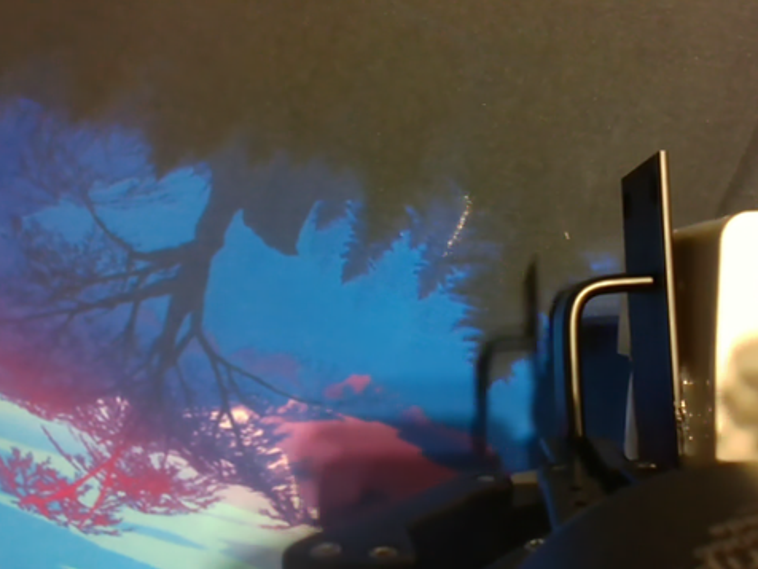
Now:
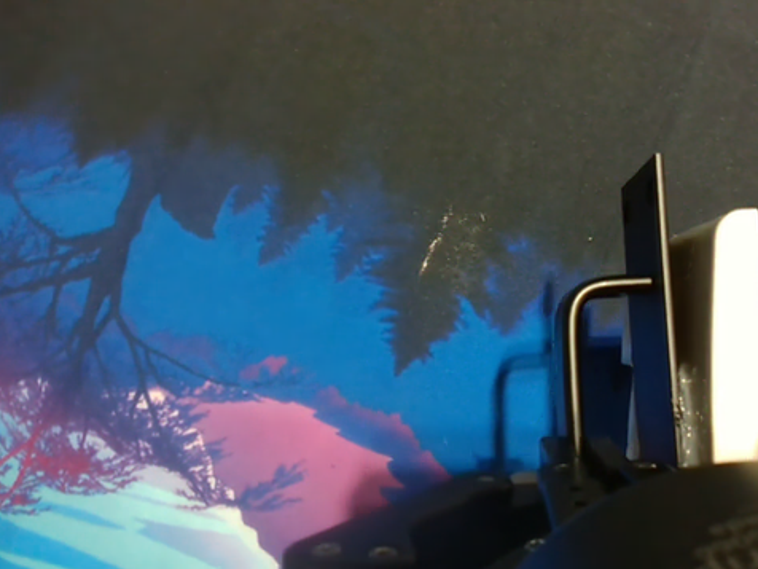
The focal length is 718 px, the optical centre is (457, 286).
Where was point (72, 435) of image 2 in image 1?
[153, 455]
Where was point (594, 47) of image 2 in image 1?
[684, 60]
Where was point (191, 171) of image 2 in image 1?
[273, 185]
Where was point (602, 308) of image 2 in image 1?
hidden
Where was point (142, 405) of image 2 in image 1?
[225, 424]
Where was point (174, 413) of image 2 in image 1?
[258, 432]
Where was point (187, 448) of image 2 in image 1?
[270, 467]
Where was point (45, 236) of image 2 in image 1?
[122, 251]
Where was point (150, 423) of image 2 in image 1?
[233, 442]
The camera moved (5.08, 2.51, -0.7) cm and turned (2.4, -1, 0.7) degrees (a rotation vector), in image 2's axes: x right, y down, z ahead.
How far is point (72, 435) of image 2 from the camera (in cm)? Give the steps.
Match in image 1: (153, 455)
Lens distortion: small
Without the rotation = (153, 455) rotated by (-2.4, 1, -0.7) degrees = (167, 489)
Shift in x = 167 - 72 = 95 px
Pixels from centre = 167 - 457 = -290 px
Depth = (focal length × move right - pixels from centre × move ahead) / shift = (718 × 5.08 - (-290) × (-0.7)) / 95 = (3647.44 - 203) / 95 = 3444.44 / 95 = 36.3 cm
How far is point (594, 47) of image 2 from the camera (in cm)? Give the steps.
Match in image 1: (684, 60)
Lens distortion: small
Without the rotation = (684, 60) rotated by (-2.4, 1, -0.7) degrees = (692, 89)
Shift in x = 692 - 594 = 98 px
Pixels from centre = 692 - 457 = 235 px
Depth = (focal length × move right - pixels from centre × move ahead) / shift = (718 × 5.08 - 235 × (-0.7)) / 98 = (3647.44 - (-164.5)) / 98 = 3811.94 / 98 = 38.9 cm
